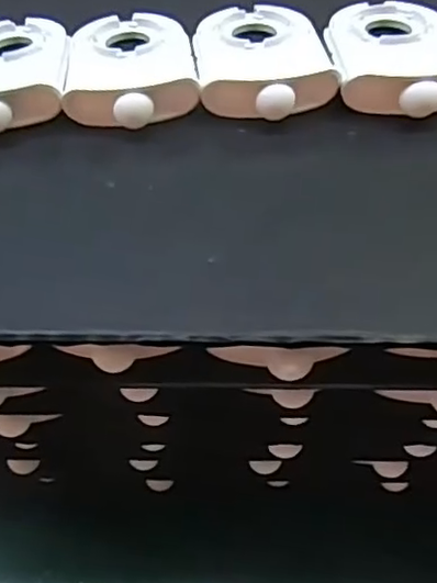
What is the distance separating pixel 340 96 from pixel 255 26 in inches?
2.47

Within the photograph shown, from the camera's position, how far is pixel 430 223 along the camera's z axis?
248mm

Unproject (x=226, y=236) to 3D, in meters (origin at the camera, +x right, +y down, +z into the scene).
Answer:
(0.003, -0.020, 0.241)

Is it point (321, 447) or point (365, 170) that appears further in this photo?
point (321, 447)

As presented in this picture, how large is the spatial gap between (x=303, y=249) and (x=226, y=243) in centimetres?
2.8

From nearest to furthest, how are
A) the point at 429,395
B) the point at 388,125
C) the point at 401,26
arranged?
the point at 429,395, the point at 388,125, the point at 401,26

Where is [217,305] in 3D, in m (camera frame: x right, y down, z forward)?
(0.000, 0.005, 0.221)

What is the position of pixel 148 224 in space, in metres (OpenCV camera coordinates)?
(-0.027, -0.025, 0.245)

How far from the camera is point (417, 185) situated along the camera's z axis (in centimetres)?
25.8

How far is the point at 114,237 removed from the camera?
241 millimetres

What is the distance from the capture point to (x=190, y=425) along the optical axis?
1.121 ft

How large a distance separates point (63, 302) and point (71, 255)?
2.2cm

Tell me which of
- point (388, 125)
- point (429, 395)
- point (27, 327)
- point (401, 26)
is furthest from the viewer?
point (401, 26)

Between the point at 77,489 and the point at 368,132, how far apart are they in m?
0.227

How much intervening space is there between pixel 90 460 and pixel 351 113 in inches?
8.46

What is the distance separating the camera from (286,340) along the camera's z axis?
214 mm

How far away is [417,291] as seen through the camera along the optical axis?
227mm

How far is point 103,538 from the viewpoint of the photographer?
0.325m

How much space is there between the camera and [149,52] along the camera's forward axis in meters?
0.297

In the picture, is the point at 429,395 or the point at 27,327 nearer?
the point at 27,327

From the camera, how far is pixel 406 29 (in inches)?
12.14

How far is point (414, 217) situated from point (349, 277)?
0.133 ft
